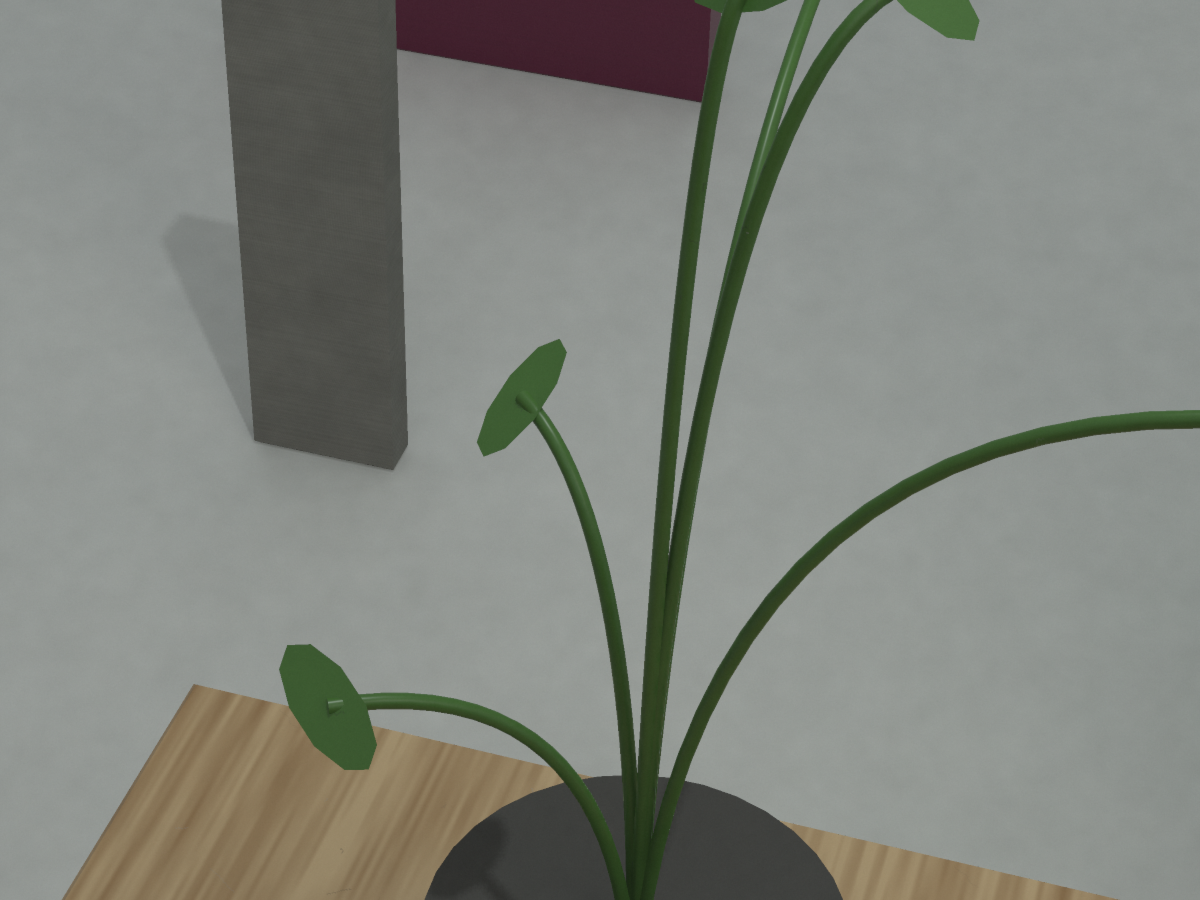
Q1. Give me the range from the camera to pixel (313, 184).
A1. 210.5 centimeters

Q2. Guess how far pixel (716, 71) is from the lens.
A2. 55.5 centimeters

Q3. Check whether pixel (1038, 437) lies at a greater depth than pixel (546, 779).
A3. No

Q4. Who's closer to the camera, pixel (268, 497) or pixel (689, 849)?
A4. Pixel (689, 849)

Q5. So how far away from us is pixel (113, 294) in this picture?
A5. 246.5 centimeters

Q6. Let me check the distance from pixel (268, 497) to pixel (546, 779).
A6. 136.6 centimeters

